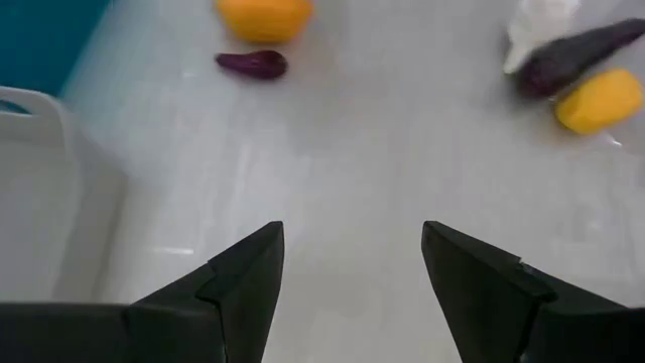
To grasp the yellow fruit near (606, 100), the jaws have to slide right.
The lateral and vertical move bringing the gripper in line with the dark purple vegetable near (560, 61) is 188 mm right and 61 mm up.
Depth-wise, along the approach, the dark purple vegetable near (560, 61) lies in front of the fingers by 197 mm.
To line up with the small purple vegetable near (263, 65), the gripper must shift left.
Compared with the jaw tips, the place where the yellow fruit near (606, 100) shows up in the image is higher.
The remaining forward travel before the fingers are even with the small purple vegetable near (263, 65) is 190 mm.
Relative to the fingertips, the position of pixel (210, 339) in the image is lower.
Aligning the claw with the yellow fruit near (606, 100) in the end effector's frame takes 219 mm right and 30 mm up.
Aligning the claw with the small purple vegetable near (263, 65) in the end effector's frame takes 62 mm left and 56 mm up.
